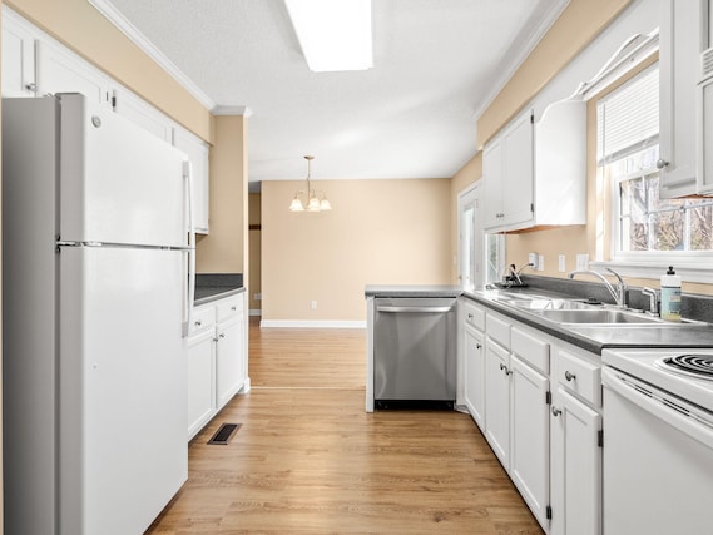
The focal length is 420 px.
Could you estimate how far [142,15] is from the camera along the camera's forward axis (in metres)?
2.30

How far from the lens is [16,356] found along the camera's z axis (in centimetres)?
128

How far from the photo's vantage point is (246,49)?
2.67m

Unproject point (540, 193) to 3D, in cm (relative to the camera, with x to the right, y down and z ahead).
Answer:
(109, -44, 252)

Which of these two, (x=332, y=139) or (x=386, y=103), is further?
(x=332, y=139)

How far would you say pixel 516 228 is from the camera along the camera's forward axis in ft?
9.37

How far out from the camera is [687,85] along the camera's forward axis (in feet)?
4.20

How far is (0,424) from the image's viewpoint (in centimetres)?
111

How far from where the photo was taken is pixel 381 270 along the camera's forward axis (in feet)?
22.9

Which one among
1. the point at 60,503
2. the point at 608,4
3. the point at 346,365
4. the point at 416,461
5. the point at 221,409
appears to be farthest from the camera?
the point at 346,365

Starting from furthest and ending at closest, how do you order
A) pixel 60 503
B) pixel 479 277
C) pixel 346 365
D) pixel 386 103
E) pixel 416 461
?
pixel 479 277 > pixel 346 365 > pixel 386 103 > pixel 416 461 > pixel 60 503

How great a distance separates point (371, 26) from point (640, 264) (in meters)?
1.87

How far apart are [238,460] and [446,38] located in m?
2.75

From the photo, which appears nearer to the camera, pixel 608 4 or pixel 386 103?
pixel 608 4

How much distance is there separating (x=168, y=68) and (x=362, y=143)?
2446 millimetres

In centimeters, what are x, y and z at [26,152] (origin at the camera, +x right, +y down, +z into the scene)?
(-102, -36, 128)

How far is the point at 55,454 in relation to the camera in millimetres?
1279

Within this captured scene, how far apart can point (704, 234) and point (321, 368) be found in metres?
3.31

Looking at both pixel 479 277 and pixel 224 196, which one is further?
pixel 479 277

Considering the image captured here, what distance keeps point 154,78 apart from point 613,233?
2960mm

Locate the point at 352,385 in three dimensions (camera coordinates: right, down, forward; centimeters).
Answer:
(-3, 104, 371)

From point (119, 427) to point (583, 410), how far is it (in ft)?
5.05

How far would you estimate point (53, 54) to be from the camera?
74.1 inches
